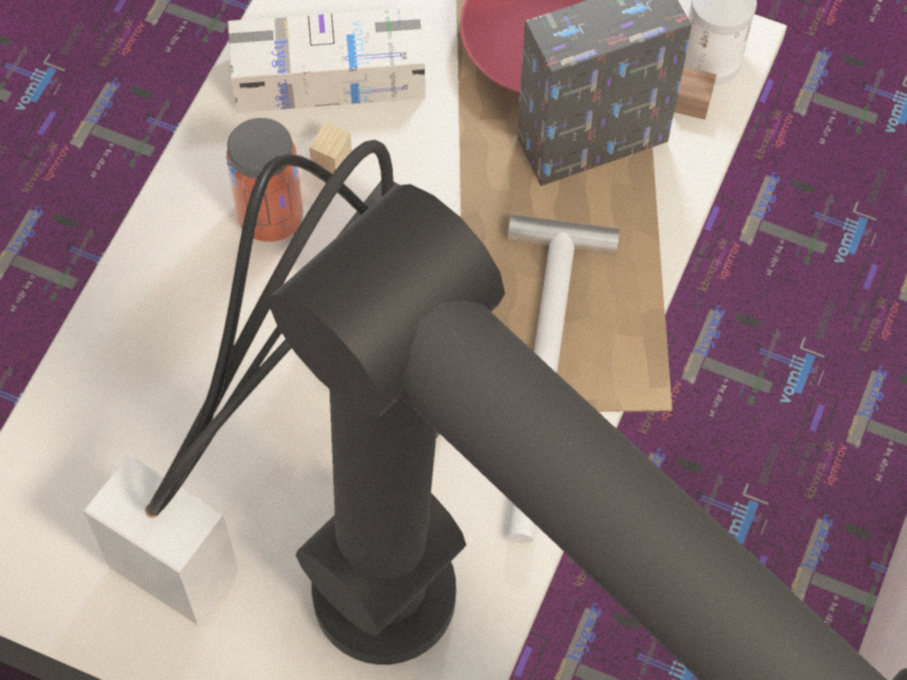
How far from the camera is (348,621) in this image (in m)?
1.74

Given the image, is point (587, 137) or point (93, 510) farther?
point (587, 137)

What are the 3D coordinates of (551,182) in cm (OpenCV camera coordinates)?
(10.1, -16.2, 198.1)

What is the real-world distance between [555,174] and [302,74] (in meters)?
0.28

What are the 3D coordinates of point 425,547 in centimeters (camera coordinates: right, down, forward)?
(-2.4, 17.7, 163.6)

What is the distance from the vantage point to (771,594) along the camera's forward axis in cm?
114.0

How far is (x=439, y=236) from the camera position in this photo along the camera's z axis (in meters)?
1.18

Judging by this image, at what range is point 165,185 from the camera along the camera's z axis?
1979 millimetres

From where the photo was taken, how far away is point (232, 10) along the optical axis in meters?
3.04

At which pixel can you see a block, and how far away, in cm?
(694,93), 199.1 cm

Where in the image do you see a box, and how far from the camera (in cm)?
(327, 59), 197.0 cm

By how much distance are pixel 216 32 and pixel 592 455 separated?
200.3 cm

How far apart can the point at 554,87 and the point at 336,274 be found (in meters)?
0.70

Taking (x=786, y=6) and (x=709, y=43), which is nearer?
(x=709, y=43)

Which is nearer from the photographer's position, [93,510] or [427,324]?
[427,324]

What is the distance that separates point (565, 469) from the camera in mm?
1150

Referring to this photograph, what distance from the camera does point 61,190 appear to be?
289.3cm

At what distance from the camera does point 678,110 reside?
2016 mm

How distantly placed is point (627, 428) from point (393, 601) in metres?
1.14
